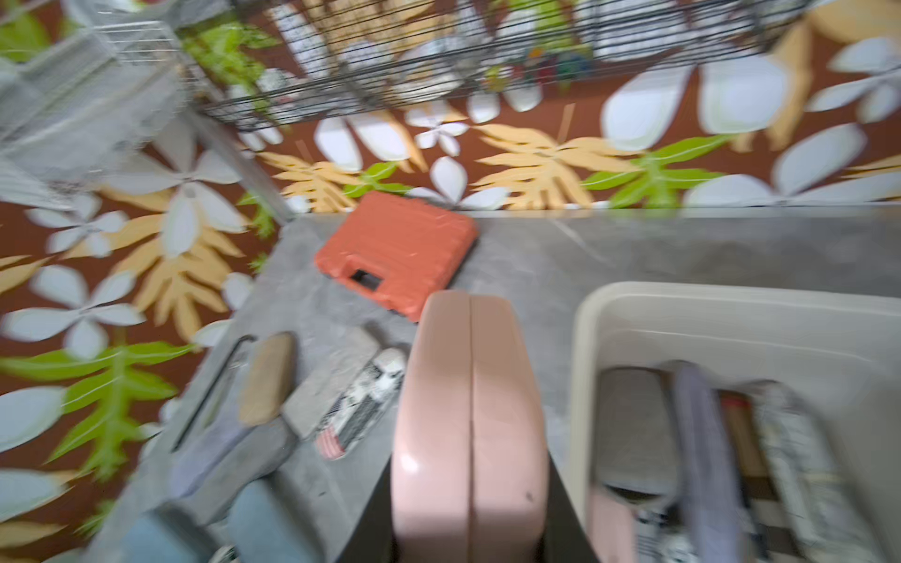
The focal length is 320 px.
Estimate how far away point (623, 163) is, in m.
0.478
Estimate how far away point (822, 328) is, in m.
0.226
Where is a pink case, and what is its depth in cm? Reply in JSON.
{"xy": [468, 414], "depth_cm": 6.2}
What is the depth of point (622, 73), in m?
0.385
